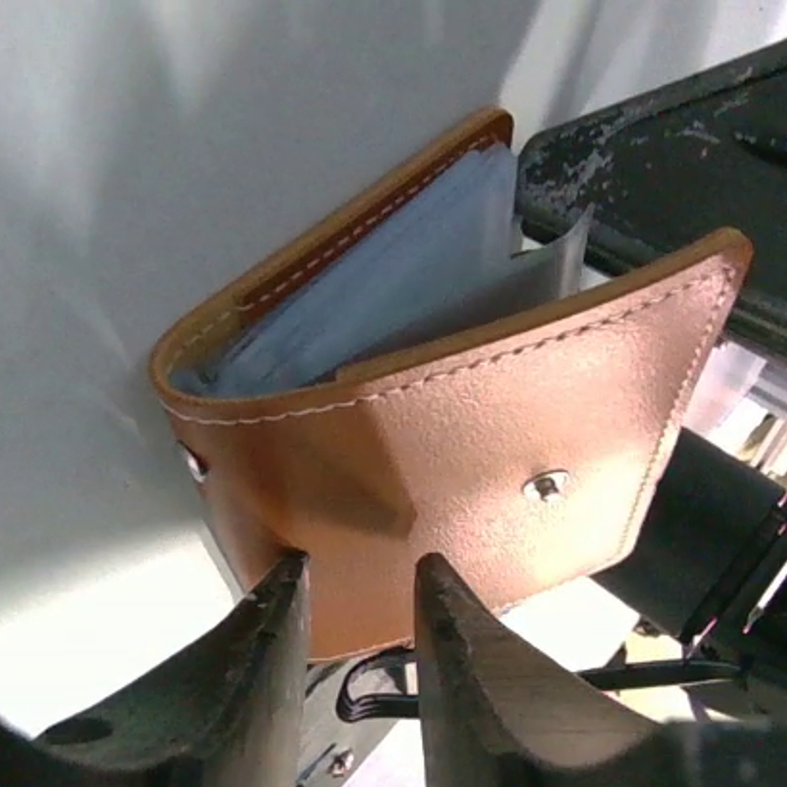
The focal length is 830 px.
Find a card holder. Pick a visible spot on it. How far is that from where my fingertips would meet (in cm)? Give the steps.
Where the fingertips would meet: at (354, 568), depth ~ 14.9 cm
Card holder: at (478, 446), depth ~ 12.2 cm
Forward = object depth - fingertip depth = 12.2 - 14.9 = -2.7 cm
Right of the fingertips ~ 1.9 cm
Down from the fingertips ~ -2.1 cm
Distance = sqrt(forward**2 + right**2 + down**2) = sqrt((-2.7)**2 + 1.9**2 + (-2.1)**2) = 3.9 cm
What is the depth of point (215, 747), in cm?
6.8
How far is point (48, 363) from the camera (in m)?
0.095
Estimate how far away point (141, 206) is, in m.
0.092
